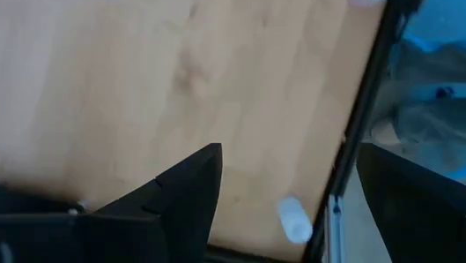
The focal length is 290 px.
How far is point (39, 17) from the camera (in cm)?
33.1
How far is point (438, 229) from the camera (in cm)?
6.3
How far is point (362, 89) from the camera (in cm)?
39.0
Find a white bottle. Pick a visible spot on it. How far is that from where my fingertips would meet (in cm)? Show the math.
Where the fingertips would meet: pixel (289, 156), depth ≈ 11.0 cm
White bottle: pixel (296, 222), depth ≈ 33.1 cm
Forward = object depth - fingertip depth = 33.1 - 11.0 = 22.1 cm
Right of the fingertips ≈ 2.9 cm
Down from the fingertips ≈ 11.6 cm
Distance = √(forward² + right² + down²) = √(22.1² + 2.9² + 11.6²) = 25.1 cm
